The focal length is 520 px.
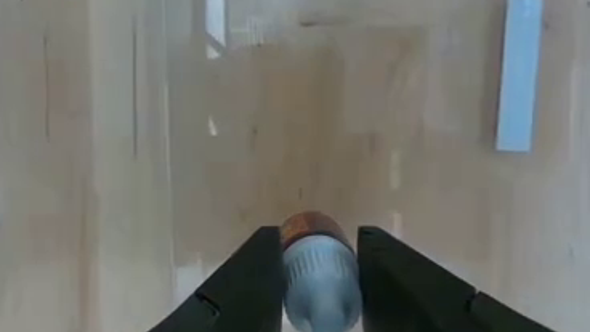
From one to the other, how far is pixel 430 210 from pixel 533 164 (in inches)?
1.20

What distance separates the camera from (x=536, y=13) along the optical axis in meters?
0.138

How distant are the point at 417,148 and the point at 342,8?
0.137ft

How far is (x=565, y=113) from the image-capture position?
142mm

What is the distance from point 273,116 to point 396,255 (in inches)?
2.31

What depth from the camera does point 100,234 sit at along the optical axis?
140 mm

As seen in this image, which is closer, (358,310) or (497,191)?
(358,310)

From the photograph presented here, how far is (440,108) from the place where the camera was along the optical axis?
0.459 ft

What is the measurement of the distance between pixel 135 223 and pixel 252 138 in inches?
1.55

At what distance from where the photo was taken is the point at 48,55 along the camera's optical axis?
13.4cm

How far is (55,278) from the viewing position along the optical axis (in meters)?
0.141

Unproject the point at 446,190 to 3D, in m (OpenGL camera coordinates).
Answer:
(0.041, -0.007, -0.143)

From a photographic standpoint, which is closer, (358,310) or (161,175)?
(358,310)

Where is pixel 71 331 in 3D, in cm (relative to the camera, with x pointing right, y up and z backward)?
(-6.3, -4.6, -14.4)

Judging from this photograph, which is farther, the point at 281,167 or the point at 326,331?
the point at 281,167

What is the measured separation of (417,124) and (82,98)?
89 mm

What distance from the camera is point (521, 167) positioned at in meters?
0.143

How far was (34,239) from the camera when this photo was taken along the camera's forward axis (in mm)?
140

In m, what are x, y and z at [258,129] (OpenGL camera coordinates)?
(-0.010, 0.010, -0.139)

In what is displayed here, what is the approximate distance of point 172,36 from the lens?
0.441 ft
